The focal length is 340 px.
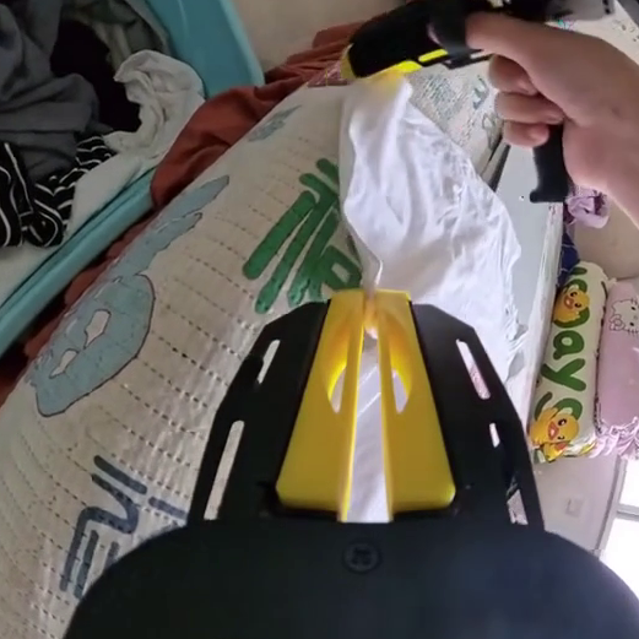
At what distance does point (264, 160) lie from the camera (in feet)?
0.698

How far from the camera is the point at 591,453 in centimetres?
131.0

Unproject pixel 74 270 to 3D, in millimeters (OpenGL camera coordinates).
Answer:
(-222, 38, -268)

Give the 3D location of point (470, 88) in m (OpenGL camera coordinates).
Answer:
(0.197, 0.312, -0.368)

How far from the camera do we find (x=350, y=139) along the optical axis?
0.719ft

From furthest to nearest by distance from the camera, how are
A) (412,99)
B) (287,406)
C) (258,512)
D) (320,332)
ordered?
(412,99) > (320,332) > (287,406) > (258,512)

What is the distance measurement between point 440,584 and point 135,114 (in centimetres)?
54.1

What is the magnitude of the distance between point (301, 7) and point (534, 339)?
121.2 centimetres

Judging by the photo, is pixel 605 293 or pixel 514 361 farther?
pixel 605 293

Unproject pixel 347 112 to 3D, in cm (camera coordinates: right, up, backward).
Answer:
(1.7, 15.3, -22.6)

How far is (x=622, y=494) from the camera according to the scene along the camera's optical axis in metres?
1.437

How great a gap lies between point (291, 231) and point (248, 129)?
0.630 ft

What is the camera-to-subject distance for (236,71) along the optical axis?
344 mm

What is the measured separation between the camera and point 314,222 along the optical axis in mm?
204

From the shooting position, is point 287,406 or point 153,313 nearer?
point 287,406

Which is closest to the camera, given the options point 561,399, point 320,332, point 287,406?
point 287,406

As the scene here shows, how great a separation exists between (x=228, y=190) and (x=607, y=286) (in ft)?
6.674

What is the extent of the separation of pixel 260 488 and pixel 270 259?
0.452ft

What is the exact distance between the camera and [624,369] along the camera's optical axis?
1.122 meters

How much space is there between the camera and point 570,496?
146.9 centimetres

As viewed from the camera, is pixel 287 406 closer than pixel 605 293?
Yes

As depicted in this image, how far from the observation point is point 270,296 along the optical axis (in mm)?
184

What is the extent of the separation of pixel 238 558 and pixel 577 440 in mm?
1665
